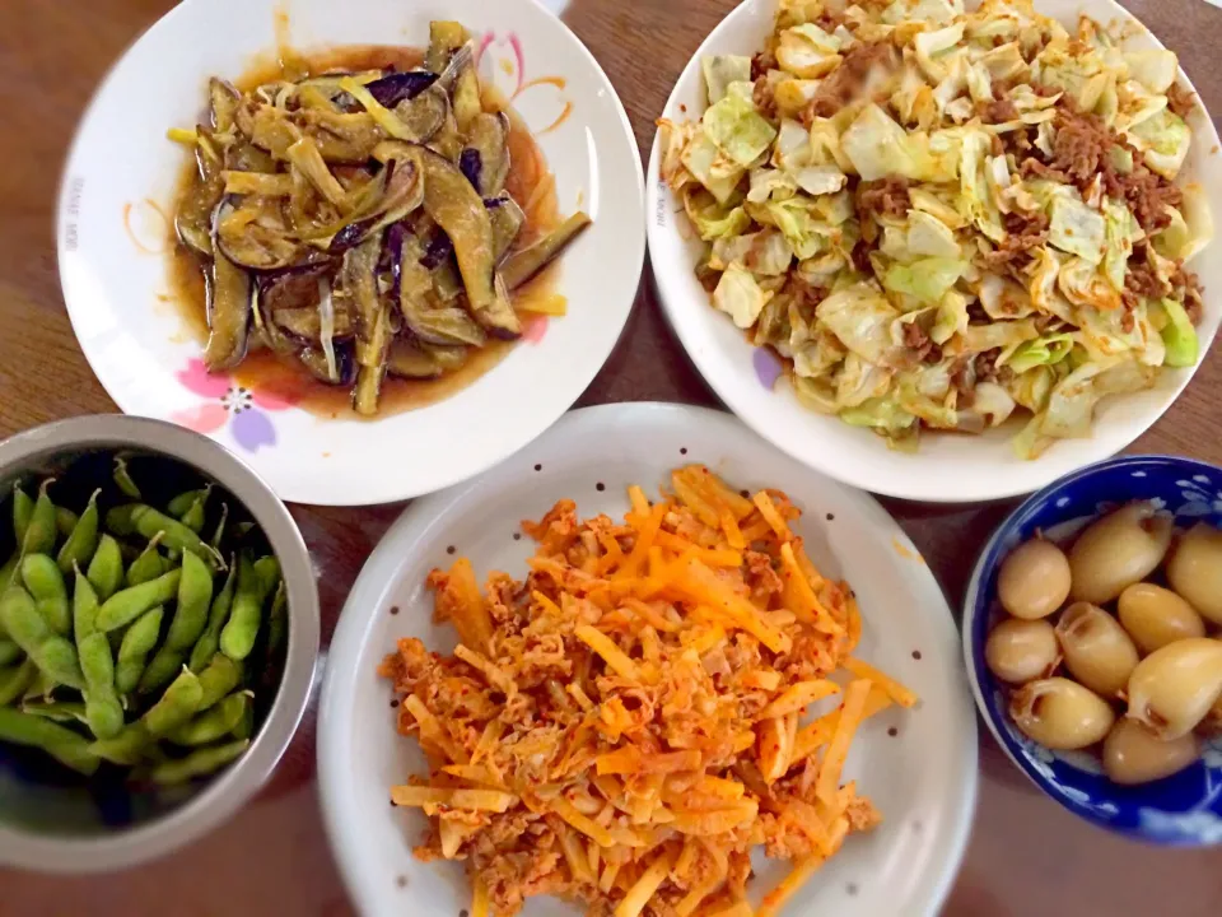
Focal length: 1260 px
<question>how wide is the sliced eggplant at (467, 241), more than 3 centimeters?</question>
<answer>no</answer>
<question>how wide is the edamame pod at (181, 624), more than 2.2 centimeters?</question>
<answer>no</answer>
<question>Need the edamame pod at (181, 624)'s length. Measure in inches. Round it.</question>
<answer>2</answer>
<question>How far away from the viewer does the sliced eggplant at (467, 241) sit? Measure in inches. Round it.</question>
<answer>20</answer>
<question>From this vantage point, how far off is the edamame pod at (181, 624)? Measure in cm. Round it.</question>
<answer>44</answer>
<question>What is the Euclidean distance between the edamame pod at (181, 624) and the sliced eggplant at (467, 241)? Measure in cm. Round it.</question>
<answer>18</answer>
